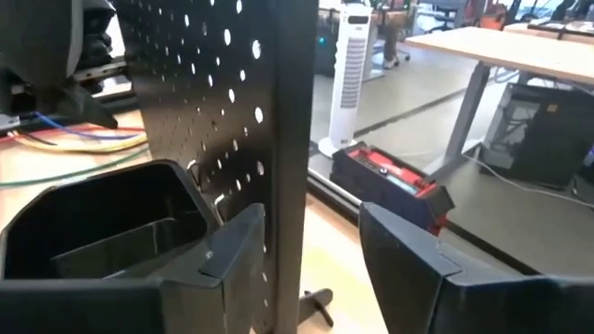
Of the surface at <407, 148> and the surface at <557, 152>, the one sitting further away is the surface at <407, 148>.
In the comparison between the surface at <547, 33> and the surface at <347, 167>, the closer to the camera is the surface at <347, 167>.
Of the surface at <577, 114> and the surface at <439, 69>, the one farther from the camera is the surface at <439, 69>.
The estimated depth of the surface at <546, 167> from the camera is 1.8 metres.
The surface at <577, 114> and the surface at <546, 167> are 0.3 metres apart.
